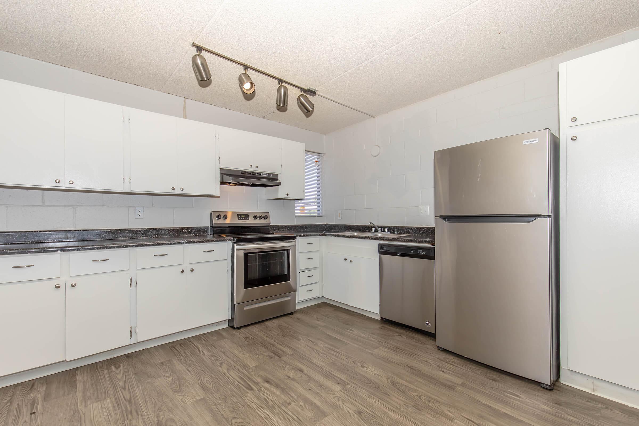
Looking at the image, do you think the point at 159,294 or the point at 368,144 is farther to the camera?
the point at 368,144

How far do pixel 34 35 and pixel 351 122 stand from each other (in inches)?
130

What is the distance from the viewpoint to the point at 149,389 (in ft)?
6.38

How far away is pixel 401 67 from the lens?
2715 millimetres

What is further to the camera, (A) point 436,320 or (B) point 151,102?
(B) point 151,102

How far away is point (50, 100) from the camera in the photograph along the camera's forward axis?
2.31 m

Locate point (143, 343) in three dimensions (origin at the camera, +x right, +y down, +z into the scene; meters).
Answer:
(-1.52, 1.13, 2.54)

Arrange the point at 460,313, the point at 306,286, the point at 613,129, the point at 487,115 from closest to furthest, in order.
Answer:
the point at 613,129
the point at 460,313
the point at 487,115
the point at 306,286

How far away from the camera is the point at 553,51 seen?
2467mm

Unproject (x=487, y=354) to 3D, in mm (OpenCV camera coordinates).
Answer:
(1232, 1040, 2164)

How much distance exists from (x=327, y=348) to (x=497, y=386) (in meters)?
1.25

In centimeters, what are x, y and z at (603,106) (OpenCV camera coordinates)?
(176, -66, 183)

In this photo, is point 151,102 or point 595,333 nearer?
point 595,333

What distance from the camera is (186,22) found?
208cm

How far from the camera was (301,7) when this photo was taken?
1946mm

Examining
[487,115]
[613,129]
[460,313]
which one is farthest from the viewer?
[487,115]

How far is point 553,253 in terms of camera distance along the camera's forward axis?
1.94m

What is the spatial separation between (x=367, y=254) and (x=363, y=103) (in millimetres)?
1821

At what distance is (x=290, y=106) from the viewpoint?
3.64 meters

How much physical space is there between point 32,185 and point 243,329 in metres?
2.11

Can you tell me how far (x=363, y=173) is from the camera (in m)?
4.19

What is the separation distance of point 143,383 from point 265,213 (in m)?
2.30

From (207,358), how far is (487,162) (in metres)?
2.63
